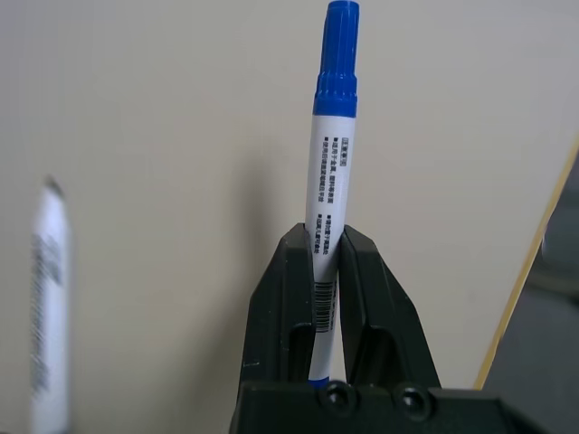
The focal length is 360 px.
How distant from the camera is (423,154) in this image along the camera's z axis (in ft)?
0.572

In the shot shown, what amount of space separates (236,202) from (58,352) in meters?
0.106

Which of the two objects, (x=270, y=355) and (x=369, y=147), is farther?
(x=369, y=147)

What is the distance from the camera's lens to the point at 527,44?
0.586 feet

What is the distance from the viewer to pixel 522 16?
0.180m

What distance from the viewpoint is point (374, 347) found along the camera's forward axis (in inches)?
3.28

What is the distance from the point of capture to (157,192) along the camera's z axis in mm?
172

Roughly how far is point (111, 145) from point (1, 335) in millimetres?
104

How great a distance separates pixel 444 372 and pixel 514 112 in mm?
132

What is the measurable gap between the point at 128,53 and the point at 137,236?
9.1 cm

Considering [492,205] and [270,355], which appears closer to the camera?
[270,355]

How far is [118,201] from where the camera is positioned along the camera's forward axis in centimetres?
17.1

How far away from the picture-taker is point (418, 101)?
0.577 ft

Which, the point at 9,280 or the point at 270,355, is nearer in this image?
the point at 270,355

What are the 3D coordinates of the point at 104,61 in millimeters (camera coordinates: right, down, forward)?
(-91, -78, 175)

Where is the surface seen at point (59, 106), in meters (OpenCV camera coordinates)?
(-0.113, -0.055, 0.173)

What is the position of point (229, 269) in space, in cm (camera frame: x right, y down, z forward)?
(-2.8, 2.4, 17.0)

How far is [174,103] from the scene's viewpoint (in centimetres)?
17.4

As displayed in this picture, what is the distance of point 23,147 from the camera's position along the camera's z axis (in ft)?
0.564

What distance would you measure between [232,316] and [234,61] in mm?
125

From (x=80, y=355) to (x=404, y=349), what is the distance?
158mm
